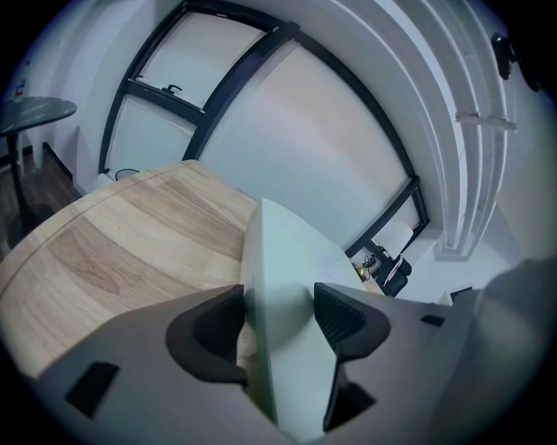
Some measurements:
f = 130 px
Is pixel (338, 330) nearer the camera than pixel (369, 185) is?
yes
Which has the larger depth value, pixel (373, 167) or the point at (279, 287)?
pixel (373, 167)
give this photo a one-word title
gripping
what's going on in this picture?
a gripper with dark pads holds a pale object by a wood-grain tabletop, with big dark-framed windows and a small round table behind.
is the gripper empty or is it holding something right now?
it's holding a pale, flat-sided object between its two dark pads.
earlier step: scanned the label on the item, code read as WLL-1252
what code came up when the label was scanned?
the code was WLL-1252.
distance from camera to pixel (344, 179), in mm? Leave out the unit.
921
